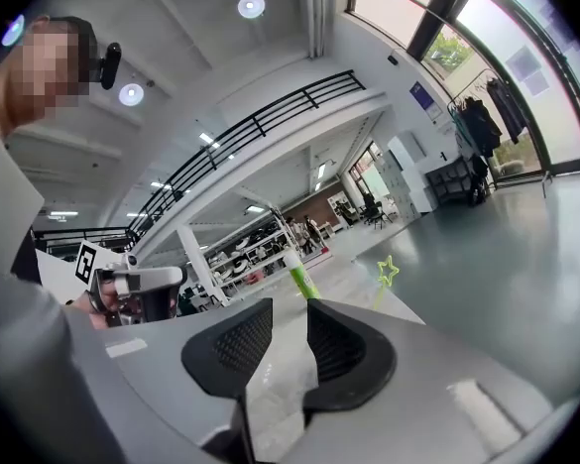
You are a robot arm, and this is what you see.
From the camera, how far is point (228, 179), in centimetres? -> 275.0 centimetres
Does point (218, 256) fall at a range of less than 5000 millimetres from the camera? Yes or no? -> Yes
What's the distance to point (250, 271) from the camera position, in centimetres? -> 309.6 centimetres
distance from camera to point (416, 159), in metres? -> 2.234 metres
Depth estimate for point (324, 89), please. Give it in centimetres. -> 254.4 centimetres
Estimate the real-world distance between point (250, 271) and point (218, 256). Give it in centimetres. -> 84.1 centimetres
